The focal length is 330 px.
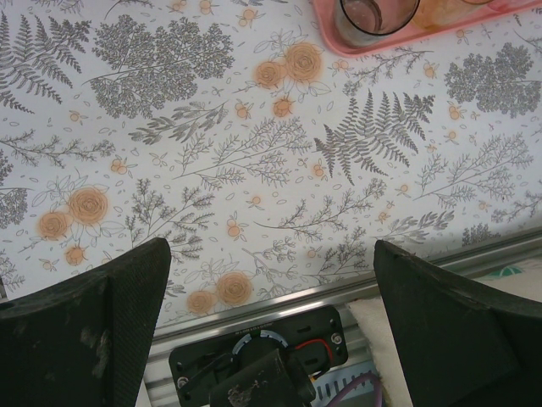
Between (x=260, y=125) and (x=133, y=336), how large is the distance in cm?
29.6

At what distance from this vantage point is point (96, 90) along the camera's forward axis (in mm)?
346

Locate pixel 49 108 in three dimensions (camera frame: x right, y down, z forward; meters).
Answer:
(-0.227, -0.099, 0.341)

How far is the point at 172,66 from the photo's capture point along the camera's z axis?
1.162 ft

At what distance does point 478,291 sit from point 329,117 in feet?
1.034

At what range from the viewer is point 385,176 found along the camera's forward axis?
0.392 meters

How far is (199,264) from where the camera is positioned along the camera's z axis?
1.215 feet

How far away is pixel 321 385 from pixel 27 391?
1.297 feet

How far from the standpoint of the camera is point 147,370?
0.370 m

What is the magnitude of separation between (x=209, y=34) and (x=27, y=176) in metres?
0.244

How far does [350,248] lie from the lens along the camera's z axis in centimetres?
39.1

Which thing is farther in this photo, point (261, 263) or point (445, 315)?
point (261, 263)

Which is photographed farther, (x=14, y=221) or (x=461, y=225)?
(x=461, y=225)

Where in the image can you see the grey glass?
(373,15)

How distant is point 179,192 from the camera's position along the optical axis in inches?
14.28

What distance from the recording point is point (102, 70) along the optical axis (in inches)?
13.60

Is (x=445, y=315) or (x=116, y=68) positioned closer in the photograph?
(x=445, y=315)

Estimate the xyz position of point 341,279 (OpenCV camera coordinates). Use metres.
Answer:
(0.088, 0.089, 0.392)
